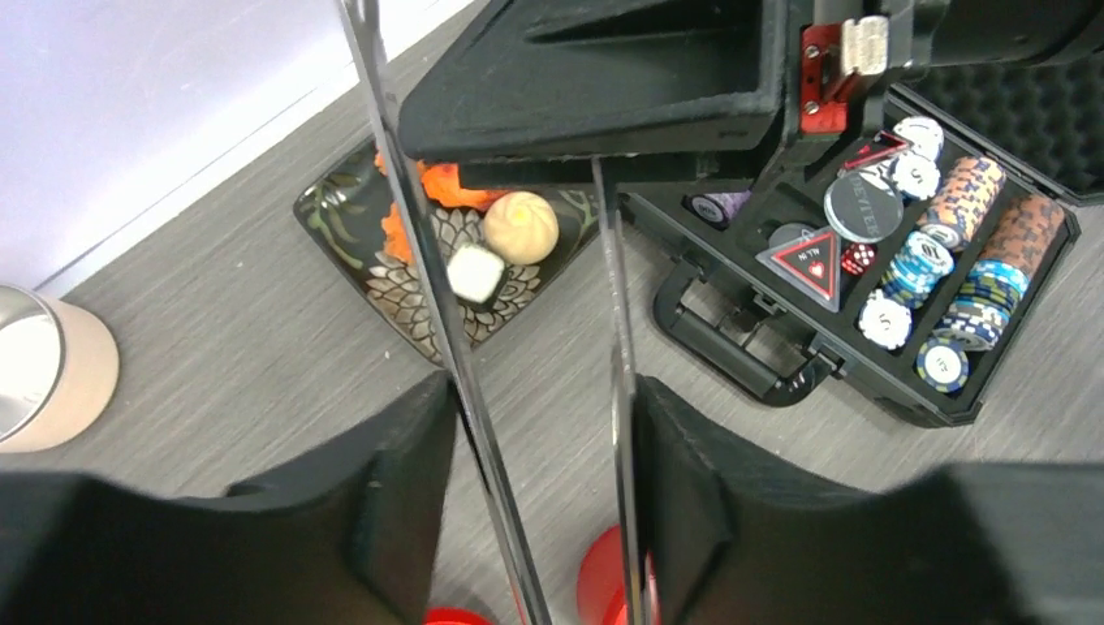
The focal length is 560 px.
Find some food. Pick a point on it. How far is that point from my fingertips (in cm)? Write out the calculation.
Where the fingertips would meet: pixel (542, 383), depth ~ 14.9 cm
Food: pixel (518, 222), depth ~ 43.2 cm
Forward = object depth - fingertip depth = 43.2 - 14.9 = 28.3 cm
Right of the fingertips ~ -2.3 cm
Down from the fingertips ~ -9.0 cm
Total distance = sqrt(forward**2 + right**2 + down**2) = sqrt(28.3**2 + (-2.3)**2 + (-9.0)**2) = 29.8 cm
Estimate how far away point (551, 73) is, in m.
0.113
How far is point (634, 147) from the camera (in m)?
0.114
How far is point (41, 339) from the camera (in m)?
0.430
